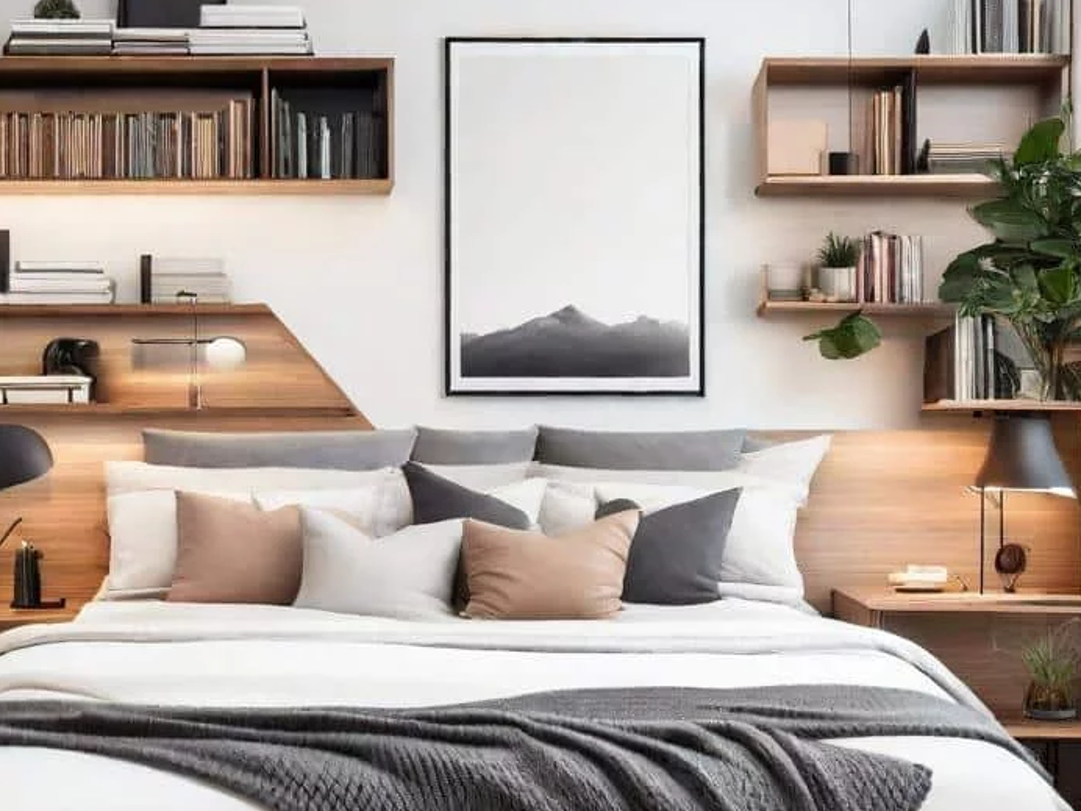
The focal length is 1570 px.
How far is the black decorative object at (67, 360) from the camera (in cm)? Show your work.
Endpoints: (41, 360), (100, 360)
Actual size ≈ 17.2 cm
Size in pixels = 100 − 41 = 59 px
Depth = focal length × actual size ÷ size in pixels = 1570 × 17.2 ÷ 59 = 457.7 cm
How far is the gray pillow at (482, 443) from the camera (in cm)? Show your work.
Endpoints: (413, 446), (536, 446)
Actual size ≈ 35.4 cm
Size in pixels = 536 − 413 = 123 px
Depth = focal length × actual size ÷ size in pixels = 1570 × 35.4 ÷ 123 = 451.9 cm
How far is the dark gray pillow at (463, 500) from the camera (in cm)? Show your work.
Endpoints: (403, 474), (530, 526)
Actual size ≈ 35.7 cm
Size in pixels = √((530 − 403)² + (526 − 474)²) = 137 px
Depth = focal length × actual size ÷ size in pixels = 1570 × 35.7 ÷ 137 = 409.1 cm
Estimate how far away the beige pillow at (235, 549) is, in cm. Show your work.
Endpoints: (175, 548), (303, 548)
Actual size ≈ 31.8 cm
Size in pixels = 303 − 175 = 128 px
Depth = focal length × actual size ÷ size in pixels = 1570 × 31.8 ÷ 128 = 390.0 cm
